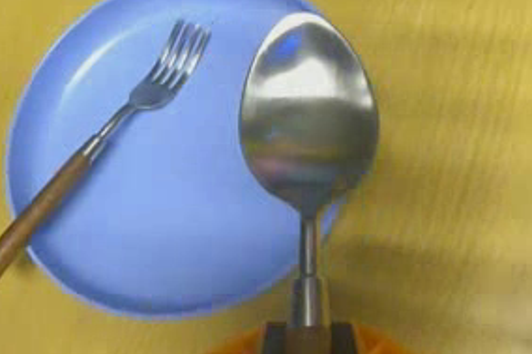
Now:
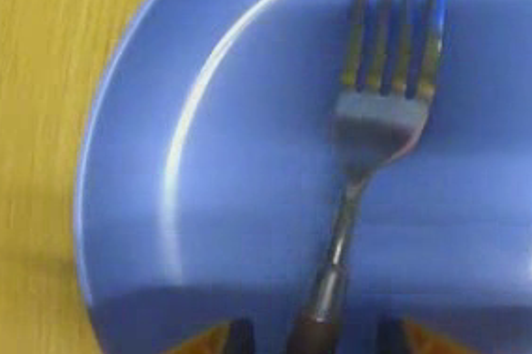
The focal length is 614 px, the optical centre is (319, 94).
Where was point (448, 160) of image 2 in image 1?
[167, 120]
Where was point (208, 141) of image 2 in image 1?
[76, 96]
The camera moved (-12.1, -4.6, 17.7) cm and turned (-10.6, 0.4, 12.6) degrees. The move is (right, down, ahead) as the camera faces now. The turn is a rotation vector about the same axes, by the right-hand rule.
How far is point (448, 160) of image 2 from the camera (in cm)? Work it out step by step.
Same point in image 1: (167, 120)
Lens distortion: too large to triangulate
Depth by eye ≈ 15.4 cm
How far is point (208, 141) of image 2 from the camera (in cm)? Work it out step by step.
Same point in image 1: (76, 96)
Lens distortion: too large to triangulate
Depth by eye ≈ 16.9 cm
